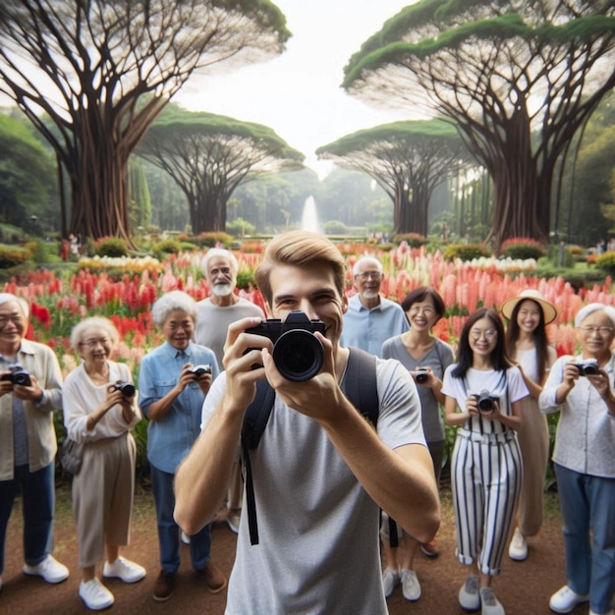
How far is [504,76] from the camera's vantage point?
16.3 ft

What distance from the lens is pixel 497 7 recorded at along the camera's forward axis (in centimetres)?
466

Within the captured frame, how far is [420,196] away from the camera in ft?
19.5

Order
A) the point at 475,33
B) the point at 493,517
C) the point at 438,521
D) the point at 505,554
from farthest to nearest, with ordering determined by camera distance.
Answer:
the point at 475,33 → the point at 505,554 → the point at 493,517 → the point at 438,521

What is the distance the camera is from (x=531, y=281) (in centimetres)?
496

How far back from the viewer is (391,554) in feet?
8.20

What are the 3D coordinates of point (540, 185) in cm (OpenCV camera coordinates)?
(278, -146, 540)

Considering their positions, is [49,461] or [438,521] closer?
[438,521]

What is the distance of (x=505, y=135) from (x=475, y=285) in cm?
198

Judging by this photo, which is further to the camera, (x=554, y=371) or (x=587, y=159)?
(x=587, y=159)

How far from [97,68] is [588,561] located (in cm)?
608

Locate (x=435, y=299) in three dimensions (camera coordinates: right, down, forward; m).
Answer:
(0.76, -0.05, 2.68)

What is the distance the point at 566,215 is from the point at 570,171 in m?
0.51

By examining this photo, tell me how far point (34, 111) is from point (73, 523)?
14.3 feet

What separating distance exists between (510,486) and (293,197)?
15.7ft

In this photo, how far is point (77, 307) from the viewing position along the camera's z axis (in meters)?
4.75

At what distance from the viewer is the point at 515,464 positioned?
87.4 inches

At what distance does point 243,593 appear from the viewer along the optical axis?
2.87 feet

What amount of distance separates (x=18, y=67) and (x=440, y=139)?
4.80m

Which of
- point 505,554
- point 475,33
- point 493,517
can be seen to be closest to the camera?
point 493,517

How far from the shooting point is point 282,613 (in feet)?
2.72

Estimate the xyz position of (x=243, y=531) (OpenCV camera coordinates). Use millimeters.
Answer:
(-131, 456, 922)
